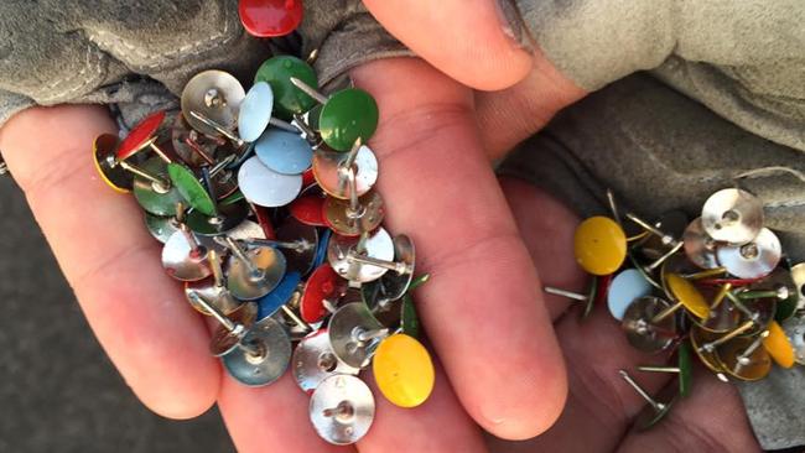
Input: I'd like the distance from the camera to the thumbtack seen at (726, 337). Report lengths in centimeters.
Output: About 23.1 centimeters.
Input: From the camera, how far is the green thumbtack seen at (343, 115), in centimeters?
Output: The camera is 21.2 centimeters from the green thumbtack seen at (343, 115).
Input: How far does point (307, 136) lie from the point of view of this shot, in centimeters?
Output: The depth is 22.1 centimeters.
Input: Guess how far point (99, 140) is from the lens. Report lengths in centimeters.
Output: The camera is 22.2 centimeters from point (99, 140).
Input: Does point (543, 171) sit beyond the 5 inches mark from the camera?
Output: yes
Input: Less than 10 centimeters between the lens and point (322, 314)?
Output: no
